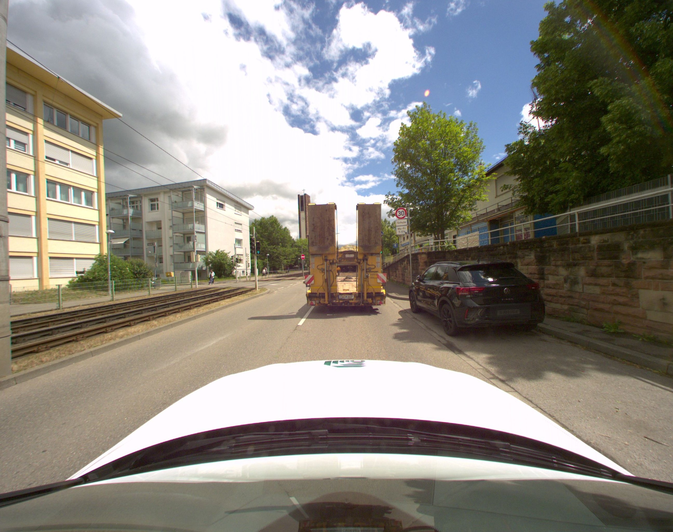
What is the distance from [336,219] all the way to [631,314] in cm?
666

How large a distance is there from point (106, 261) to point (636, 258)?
24.5 m

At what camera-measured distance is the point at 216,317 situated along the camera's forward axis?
7662 mm

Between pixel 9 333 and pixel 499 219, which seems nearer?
pixel 9 333

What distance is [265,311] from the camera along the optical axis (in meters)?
8.51

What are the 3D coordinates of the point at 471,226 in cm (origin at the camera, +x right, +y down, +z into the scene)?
(1150, -333, 2224)

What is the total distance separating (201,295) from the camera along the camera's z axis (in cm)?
1630

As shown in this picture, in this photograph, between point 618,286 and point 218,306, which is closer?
point 618,286

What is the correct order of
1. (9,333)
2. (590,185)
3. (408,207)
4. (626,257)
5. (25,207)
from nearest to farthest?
(9,333), (626,257), (590,185), (408,207), (25,207)

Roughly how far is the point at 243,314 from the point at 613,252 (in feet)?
29.3

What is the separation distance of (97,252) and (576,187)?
96.3 feet

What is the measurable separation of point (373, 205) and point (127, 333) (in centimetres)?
751

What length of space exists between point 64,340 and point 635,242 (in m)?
11.7

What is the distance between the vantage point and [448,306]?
17.4ft

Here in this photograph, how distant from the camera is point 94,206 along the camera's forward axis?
2010 centimetres

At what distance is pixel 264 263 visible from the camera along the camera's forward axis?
53.7 meters

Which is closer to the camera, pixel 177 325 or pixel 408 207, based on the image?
pixel 177 325

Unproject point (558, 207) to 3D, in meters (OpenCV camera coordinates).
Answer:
(7.45, -1.93, 8.62)

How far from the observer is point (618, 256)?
14.3 ft

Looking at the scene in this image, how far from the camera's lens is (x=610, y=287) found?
454cm

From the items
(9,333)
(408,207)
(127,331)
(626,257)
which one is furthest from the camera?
(408,207)

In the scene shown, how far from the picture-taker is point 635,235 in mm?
4108

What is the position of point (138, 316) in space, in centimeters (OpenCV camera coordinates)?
(-758, 192, 942)
